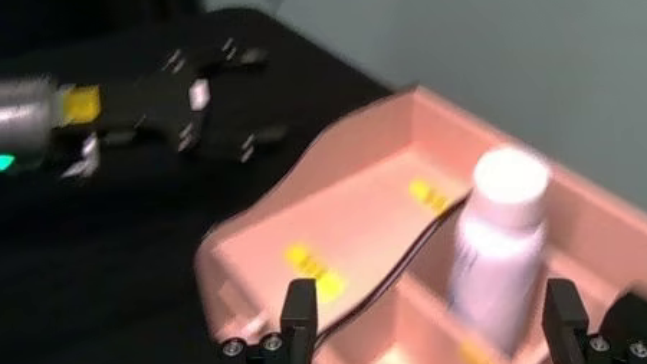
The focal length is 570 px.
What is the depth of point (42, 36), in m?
0.941
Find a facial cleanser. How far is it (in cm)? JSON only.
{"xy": [498, 242], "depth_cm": 26.4}
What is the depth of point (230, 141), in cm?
39.5
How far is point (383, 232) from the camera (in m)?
0.376
